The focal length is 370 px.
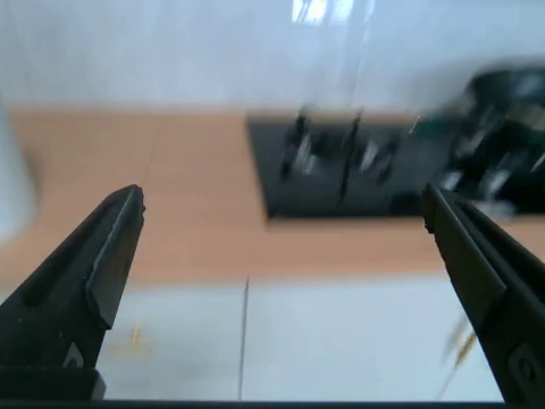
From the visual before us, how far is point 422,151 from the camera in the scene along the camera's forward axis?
2.421 ft

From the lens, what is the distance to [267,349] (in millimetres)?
610

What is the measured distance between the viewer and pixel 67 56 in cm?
82.0

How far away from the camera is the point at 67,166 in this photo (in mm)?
594

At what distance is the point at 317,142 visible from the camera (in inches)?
28.12

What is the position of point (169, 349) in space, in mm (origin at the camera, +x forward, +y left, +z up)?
(574, 163, -228)

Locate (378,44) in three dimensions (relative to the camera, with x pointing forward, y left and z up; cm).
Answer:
(89.9, -25.4, 38.5)

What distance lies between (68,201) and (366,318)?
48.2 cm

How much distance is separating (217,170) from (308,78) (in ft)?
1.434

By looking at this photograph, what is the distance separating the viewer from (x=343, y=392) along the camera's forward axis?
0.761m

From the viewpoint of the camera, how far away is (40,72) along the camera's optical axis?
83.5 cm

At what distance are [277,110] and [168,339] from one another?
21.47 inches

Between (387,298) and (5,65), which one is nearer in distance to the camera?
(387,298)

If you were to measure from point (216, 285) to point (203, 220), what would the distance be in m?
0.091

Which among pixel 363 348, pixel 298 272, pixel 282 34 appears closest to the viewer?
pixel 298 272

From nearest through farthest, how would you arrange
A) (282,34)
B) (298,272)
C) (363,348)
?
(298,272)
(363,348)
(282,34)

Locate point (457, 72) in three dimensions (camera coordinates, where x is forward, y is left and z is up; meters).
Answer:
(0.974, -0.477, 0.343)

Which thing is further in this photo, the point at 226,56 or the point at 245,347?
the point at 226,56

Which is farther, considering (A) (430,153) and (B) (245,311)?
(A) (430,153)

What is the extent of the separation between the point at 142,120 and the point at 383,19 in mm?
596

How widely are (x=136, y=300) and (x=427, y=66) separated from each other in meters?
0.882

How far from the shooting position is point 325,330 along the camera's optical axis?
1.953ft

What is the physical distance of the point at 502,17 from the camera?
2.950 feet
